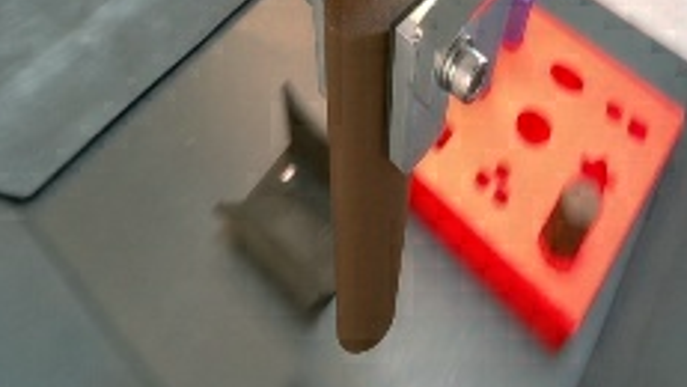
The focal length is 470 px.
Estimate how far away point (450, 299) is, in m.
0.43
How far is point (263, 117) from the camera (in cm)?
52.0
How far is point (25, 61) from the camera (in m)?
0.47
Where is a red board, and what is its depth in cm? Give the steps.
Pixel: (557, 111)
Opposite edges: (475, 271), (619, 67)
Span in pixels = sqrt((619 - 475)**2 + (271 - 67)**2) = 250 px
Physical span ~ 23.6 cm
Depth = focal length * physical span / span in pixels = 470 * 23.6 / 250 = 44.4 cm
